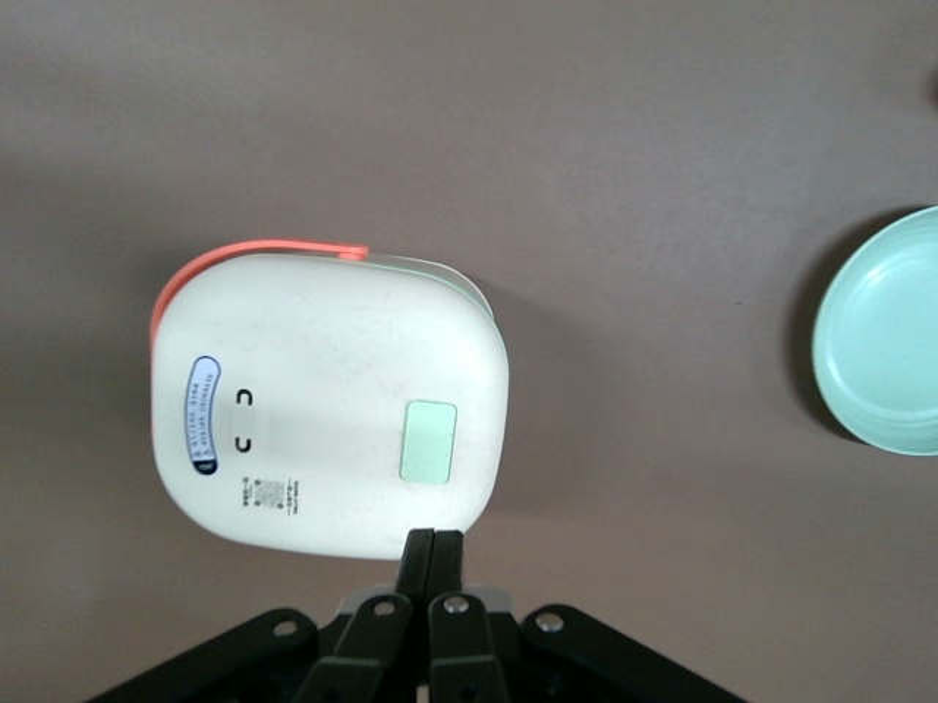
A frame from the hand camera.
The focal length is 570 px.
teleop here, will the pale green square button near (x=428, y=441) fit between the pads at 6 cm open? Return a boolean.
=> True
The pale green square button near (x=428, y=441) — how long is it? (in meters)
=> My estimate is 0.043 m.
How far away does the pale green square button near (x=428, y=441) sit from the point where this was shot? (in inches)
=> The depth is 11.2 in.
